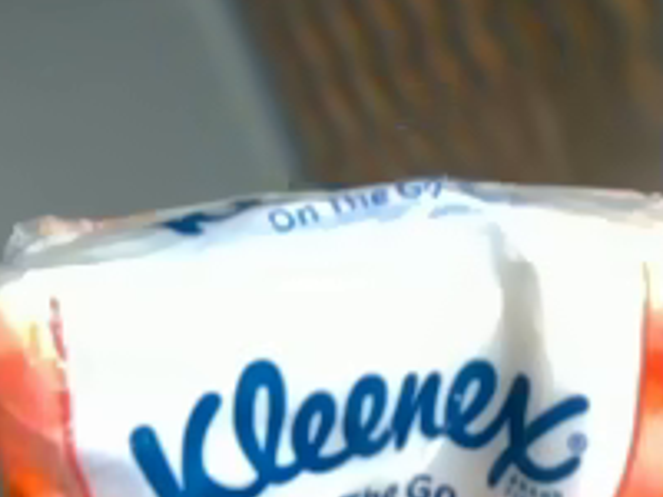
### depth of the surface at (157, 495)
2.5 inches.

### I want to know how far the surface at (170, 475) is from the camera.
2.5 inches.

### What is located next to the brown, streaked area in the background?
A plain grey surface, to its left.

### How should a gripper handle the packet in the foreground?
It should be held with light, even pressure, as its soft plastic wrapping could be crushed or torn.

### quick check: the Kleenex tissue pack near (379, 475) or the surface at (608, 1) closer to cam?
The Kleenex tissue pack near (379, 475).

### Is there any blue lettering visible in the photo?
Yes, there is.

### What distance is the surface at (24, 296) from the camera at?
2.4 inches.

